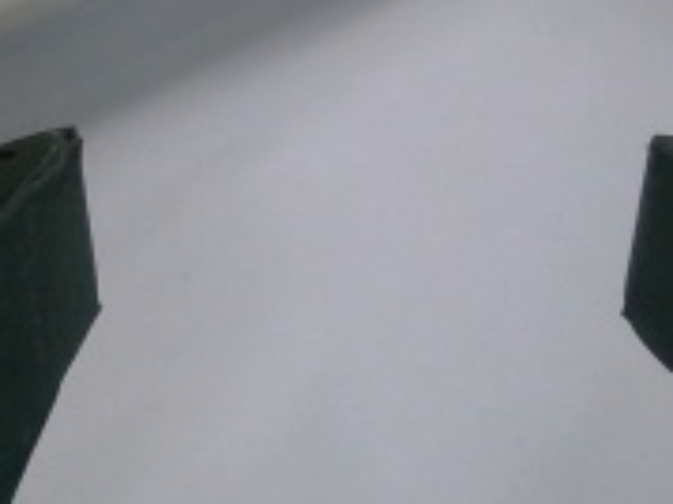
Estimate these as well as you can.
The estimated depth of pixel (400, 332) from the camera is 0.237 metres.
From the lens, pixel (321, 235) is about 0.244 metres away.
Between pixel (148, 370) and pixel (362, 204), the greater distance from the camera belongs to pixel (362, 204).
The camera sees pixel (516, 494) at a depth of 0.224 metres.
In this image, the depth of pixel (456, 65) is roughly 0.298 metres.
The distance from the camera to pixel (392, 479) is 0.215 metres.
